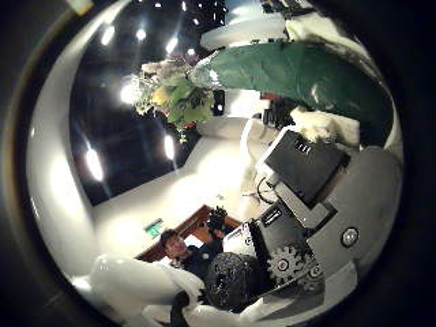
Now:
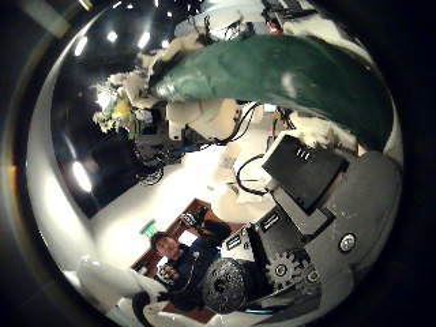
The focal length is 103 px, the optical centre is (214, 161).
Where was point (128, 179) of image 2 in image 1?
[141, 175]
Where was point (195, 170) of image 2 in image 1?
[207, 177]
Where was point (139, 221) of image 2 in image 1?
[145, 218]
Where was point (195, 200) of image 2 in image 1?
[204, 206]
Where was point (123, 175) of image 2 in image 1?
[136, 170]
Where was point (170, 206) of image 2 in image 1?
[180, 208]
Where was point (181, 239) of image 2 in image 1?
[187, 240]
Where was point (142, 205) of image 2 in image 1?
[151, 202]
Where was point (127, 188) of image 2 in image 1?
[138, 184]
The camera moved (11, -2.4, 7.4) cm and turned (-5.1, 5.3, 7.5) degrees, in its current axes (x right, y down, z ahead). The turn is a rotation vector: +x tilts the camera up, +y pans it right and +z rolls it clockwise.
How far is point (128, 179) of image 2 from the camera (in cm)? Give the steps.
Same point in image 1: (141, 175)
Lens distortion: too large to triangulate
Depth by eye ≈ 223.6 cm
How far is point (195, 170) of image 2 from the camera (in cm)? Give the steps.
Same point in image 1: (207, 177)
Lens distortion: small
With the camera's turn undone = (207, 177) rotated by (5.1, -5.3, -7.5) degrees = (199, 169)
Shift in x = 199 - 195 = 4 px, too small to triangulate
Depth by eye ≈ 272.7 cm
